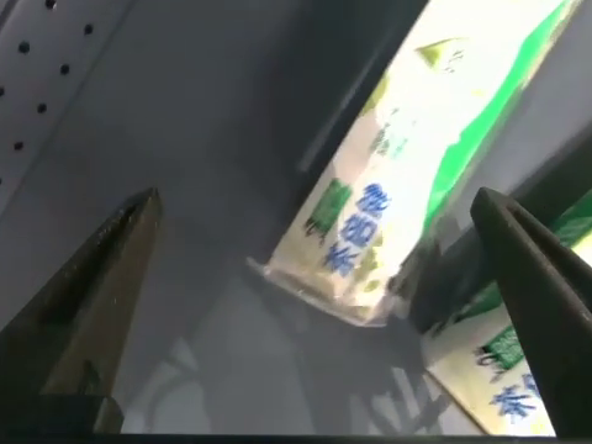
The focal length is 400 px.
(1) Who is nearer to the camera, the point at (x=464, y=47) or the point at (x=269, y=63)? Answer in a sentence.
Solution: Of the point at (x=464, y=47) and the point at (x=269, y=63), nearest the camera position is the point at (x=464, y=47).
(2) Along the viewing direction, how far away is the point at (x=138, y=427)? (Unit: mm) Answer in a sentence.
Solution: The estimated depth of the point at (x=138, y=427) from the camera is 192 mm.
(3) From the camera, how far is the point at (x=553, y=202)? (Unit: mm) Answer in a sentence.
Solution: Looking through the camera, the point at (x=553, y=202) is about 152 mm away.
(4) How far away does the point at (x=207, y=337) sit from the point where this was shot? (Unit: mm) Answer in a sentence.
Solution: Relative to the camera, the point at (x=207, y=337) sits at a depth of 186 mm.
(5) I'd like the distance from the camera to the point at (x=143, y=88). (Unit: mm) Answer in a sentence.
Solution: The z-distance from the camera to the point at (x=143, y=88) is 203 mm.
